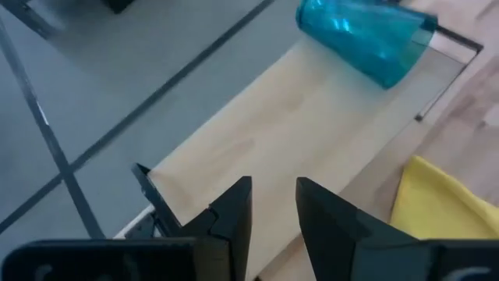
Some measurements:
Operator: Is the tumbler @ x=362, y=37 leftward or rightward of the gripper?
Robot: Right
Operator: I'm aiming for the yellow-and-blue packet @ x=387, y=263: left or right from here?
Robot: Yellow-and-blue packet not visible
